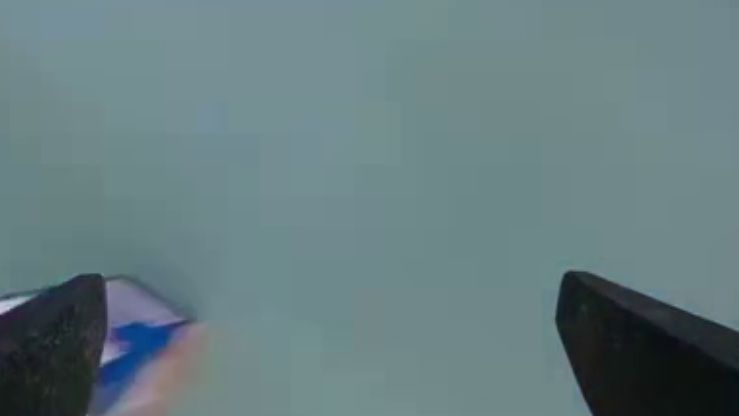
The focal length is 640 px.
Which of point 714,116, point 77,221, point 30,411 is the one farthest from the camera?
point 77,221

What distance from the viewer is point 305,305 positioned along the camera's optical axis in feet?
0.867

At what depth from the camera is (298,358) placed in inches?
10.41

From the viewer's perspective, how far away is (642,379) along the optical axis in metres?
0.093

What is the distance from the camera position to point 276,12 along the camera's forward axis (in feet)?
0.875

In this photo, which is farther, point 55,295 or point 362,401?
point 362,401

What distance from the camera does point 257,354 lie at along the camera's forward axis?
0.876ft

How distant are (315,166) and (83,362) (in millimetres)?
175

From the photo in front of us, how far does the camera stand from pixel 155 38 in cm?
27.4

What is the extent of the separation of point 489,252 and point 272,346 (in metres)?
0.095

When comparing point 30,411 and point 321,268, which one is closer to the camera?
point 30,411

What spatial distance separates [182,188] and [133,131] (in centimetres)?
3.4

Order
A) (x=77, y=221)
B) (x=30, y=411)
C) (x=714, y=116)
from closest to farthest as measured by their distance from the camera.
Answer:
(x=30, y=411), (x=714, y=116), (x=77, y=221)

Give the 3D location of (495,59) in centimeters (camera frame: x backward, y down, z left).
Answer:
(-25.4, -5.7, -4.8)

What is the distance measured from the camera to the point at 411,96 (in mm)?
259

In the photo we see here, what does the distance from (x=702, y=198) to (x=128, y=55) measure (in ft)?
0.774

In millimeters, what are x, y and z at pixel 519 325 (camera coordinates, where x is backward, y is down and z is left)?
(-252, 44, -56)

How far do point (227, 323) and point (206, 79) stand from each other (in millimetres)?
104

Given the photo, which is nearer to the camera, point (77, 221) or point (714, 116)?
point (714, 116)

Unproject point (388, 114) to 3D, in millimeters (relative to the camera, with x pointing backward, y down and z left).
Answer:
(-260, -37, -7)

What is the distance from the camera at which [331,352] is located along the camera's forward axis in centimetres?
26.3

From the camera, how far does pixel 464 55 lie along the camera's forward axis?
256 mm

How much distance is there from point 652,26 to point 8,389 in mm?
242
